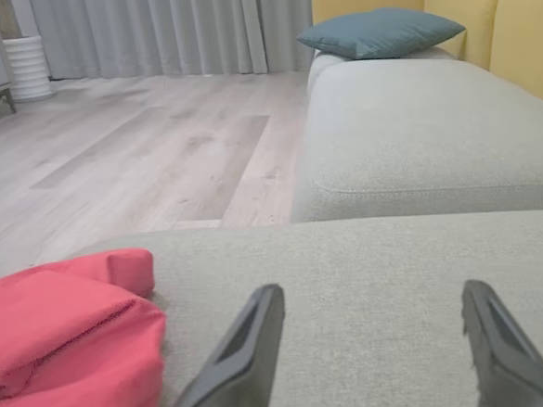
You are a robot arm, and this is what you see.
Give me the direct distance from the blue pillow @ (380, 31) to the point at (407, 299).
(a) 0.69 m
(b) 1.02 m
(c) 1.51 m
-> c
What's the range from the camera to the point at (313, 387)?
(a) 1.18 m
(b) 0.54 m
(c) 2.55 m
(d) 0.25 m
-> d
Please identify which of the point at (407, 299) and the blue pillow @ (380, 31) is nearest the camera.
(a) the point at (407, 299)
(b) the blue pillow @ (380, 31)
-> a
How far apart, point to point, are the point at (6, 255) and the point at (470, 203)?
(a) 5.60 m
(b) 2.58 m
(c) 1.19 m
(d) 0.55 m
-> c
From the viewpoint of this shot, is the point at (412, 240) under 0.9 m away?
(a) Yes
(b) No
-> a
